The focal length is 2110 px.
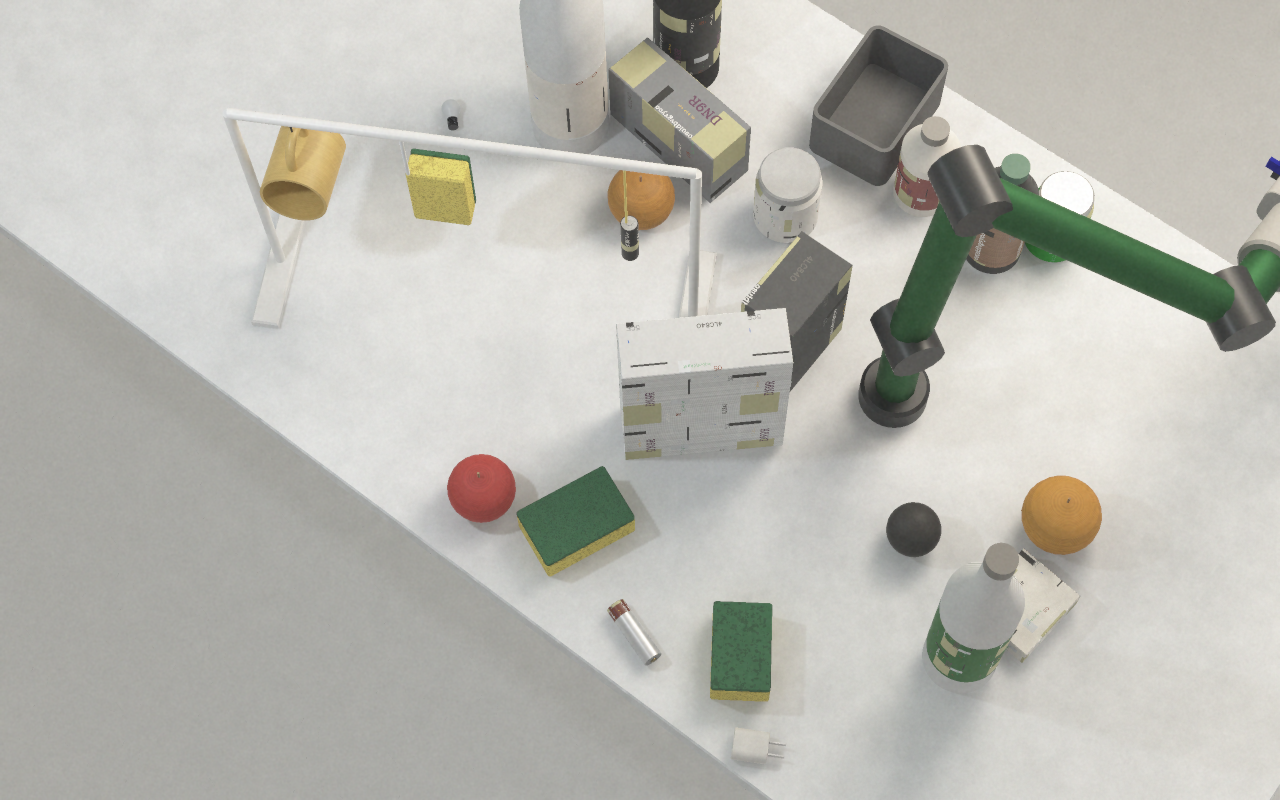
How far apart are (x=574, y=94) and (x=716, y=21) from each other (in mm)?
184

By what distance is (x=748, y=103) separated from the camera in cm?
241.6

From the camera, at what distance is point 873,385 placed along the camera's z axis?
87.92 inches

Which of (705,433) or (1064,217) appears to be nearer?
(1064,217)

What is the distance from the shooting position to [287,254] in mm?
2331

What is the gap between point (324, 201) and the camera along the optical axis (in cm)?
210.1

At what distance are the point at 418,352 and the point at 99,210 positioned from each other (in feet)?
1.34

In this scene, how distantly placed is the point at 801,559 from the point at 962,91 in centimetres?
145.5

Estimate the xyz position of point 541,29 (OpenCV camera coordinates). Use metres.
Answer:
(-0.102, -0.382, 2.172)

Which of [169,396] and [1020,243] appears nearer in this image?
[1020,243]

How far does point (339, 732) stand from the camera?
3016 millimetres

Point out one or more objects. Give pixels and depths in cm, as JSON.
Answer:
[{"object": "battery", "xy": [629, 238], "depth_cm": 213.8}, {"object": "bulb", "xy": [451, 113], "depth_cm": 239.4}]

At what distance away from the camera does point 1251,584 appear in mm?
2176

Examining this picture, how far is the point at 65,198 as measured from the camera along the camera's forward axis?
7.797 feet

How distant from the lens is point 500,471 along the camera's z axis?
217.2 centimetres

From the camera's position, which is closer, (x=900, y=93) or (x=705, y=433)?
(x=705, y=433)

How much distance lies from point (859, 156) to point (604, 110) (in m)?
0.29

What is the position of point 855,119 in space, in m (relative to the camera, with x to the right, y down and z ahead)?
(0.246, -0.320, 2.402)
